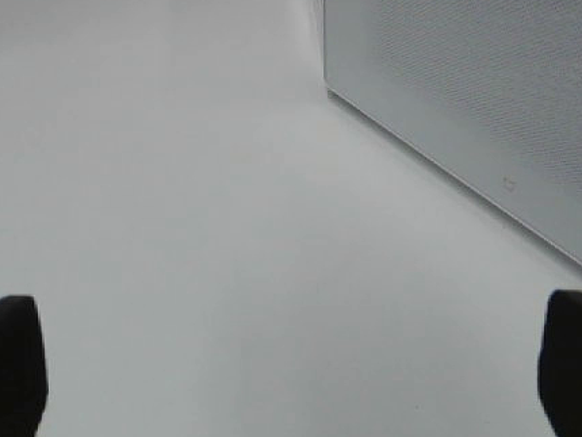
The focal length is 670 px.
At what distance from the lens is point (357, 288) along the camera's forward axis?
1.348ft

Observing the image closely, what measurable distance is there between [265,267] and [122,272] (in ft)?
0.30

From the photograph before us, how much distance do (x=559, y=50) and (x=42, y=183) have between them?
13.90 inches

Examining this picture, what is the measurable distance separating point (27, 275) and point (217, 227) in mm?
123

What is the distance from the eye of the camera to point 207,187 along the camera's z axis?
470 mm

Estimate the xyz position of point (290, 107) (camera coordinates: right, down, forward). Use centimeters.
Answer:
(-0.1, -8.7, 51.6)

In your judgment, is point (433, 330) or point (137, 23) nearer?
point (433, 330)

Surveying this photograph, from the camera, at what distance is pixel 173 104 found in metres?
0.53

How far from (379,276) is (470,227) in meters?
0.07

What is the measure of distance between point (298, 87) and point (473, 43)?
0.19m

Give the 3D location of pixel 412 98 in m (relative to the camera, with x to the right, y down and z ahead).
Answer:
(0.080, -0.079, 0.435)

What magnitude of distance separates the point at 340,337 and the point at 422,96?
16.1cm

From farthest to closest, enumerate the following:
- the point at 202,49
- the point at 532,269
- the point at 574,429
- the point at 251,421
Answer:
1. the point at 202,49
2. the point at 532,269
3. the point at 251,421
4. the point at 574,429

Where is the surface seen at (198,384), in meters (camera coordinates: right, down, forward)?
(-0.051, 0.092, 0.379)

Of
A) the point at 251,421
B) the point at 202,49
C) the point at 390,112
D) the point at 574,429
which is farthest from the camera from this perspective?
the point at 202,49

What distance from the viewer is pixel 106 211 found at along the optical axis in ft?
1.51

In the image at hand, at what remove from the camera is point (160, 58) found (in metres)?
0.56

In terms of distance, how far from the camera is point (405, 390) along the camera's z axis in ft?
1.21

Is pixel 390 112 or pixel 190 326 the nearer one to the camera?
pixel 190 326

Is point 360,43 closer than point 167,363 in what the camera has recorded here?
No

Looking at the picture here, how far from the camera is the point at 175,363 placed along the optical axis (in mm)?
388

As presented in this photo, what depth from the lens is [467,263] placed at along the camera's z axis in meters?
0.42

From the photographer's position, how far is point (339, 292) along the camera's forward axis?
0.41 meters
